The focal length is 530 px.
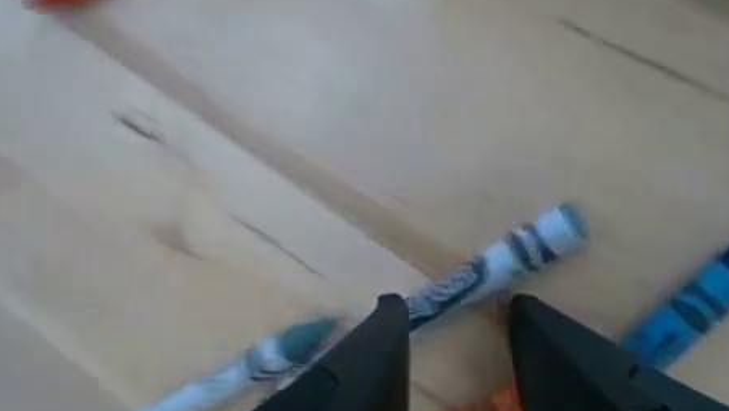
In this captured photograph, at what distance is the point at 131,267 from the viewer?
15.0 cm

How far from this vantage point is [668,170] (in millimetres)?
92

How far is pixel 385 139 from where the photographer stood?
115 millimetres

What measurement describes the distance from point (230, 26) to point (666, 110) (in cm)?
9.6

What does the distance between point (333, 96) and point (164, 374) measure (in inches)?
3.66

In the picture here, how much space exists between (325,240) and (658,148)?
73 millimetres

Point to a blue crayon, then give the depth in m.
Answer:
(716, 283), 0.087 m

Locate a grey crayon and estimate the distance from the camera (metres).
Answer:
[498,267], 0.104 metres

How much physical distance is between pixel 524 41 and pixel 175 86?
0.085 m

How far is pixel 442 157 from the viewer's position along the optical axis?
0.110 m

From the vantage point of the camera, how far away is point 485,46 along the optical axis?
0.339 ft

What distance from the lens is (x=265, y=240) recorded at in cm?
13.1

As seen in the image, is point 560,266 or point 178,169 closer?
point 560,266

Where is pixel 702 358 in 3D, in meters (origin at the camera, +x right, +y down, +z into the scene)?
(0.065, 0.030, 0.094)

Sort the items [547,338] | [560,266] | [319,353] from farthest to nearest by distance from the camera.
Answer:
[319,353] → [560,266] → [547,338]

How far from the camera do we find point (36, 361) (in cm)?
17.2

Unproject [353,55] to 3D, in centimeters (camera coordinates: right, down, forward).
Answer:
(-0.2, -3.2, 11.5)

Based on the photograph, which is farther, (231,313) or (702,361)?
(231,313)

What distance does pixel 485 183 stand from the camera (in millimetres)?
107
